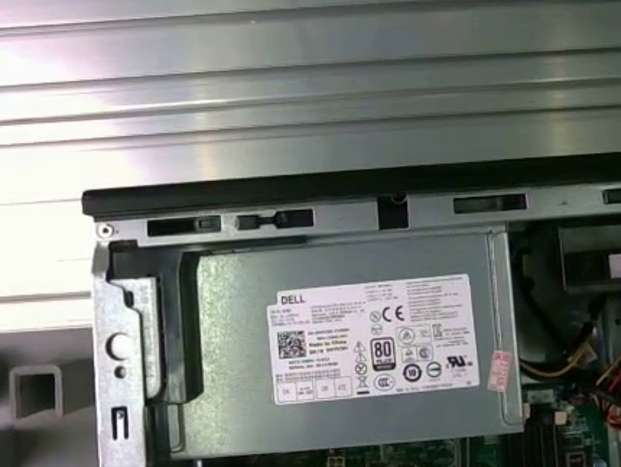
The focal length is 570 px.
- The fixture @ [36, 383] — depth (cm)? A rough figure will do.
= 35
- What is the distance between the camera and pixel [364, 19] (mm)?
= 392
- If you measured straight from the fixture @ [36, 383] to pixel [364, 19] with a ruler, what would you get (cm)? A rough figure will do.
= 31
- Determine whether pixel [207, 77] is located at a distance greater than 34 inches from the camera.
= No.
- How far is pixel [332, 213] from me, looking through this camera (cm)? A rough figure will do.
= 21
